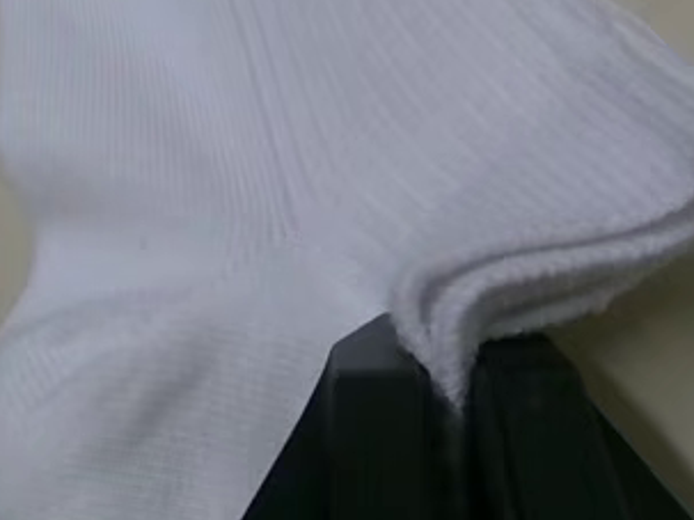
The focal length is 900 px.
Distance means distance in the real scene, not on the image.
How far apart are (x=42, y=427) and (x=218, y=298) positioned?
0.027 metres

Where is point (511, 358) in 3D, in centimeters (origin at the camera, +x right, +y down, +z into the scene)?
(1.5, 0.9, 8.0)

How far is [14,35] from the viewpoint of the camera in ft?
0.504

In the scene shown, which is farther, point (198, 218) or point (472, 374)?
point (198, 218)

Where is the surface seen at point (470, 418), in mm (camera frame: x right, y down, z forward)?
(10, 13, 76)

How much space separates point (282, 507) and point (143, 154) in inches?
2.92

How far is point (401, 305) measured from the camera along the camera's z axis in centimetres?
8.5

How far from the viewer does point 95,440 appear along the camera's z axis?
0.354 feet

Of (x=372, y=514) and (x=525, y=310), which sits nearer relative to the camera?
(x=372, y=514)

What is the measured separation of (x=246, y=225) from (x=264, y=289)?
0.011 m

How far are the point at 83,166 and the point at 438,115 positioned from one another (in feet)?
0.185

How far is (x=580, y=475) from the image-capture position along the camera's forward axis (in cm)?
6.8

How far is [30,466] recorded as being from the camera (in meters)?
0.110

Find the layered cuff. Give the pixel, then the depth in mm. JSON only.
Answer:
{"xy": [635, 218], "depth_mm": 84}

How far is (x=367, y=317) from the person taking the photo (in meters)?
0.097

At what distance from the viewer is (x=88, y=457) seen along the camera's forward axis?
0.354ft

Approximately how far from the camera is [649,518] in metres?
0.067

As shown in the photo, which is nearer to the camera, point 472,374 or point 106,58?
point 472,374
